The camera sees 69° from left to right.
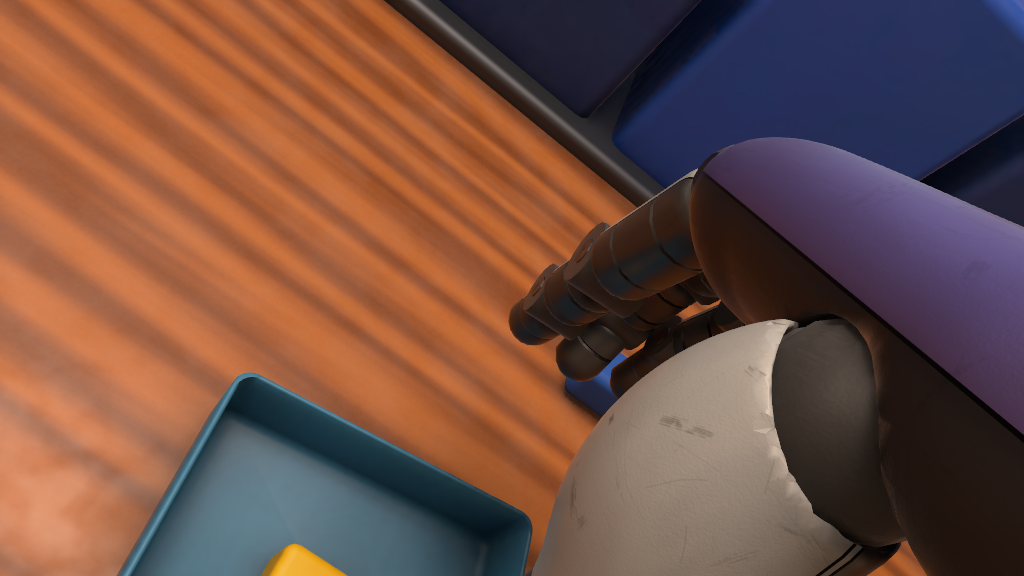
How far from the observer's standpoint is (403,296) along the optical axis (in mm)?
532

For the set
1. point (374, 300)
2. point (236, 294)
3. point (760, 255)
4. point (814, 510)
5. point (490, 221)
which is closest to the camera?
point (814, 510)

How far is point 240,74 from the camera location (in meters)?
0.551

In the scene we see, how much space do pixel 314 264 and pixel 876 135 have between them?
0.511 metres

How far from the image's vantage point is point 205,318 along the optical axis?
439mm

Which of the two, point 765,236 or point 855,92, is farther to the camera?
point 855,92

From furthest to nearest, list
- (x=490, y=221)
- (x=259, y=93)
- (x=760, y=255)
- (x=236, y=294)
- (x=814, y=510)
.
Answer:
(x=490, y=221) > (x=259, y=93) > (x=236, y=294) > (x=760, y=255) > (x=814, y=510)

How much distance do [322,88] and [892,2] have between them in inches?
18.31

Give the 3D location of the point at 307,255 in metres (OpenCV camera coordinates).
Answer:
(-0.139, -0.022, 0.503)

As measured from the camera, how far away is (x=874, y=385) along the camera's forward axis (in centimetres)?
11.5

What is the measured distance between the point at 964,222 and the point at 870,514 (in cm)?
5.0

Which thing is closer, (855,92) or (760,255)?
(760,255)

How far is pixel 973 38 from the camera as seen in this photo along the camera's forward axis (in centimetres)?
59.9

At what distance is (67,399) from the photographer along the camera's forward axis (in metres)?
0.376

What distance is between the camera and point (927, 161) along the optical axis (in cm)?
67.5

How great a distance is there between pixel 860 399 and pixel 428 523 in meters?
0.374

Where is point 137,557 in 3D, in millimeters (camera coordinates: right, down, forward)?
(-159, 114, 314)

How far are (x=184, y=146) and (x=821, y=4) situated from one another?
51.1 centimetres

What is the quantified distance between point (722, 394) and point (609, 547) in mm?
36

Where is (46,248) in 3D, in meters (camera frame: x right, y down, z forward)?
(-0.256, -0.022, 0.408)

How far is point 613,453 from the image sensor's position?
0.138 m

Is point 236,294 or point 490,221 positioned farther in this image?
point 490,221

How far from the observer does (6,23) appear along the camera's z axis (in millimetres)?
463
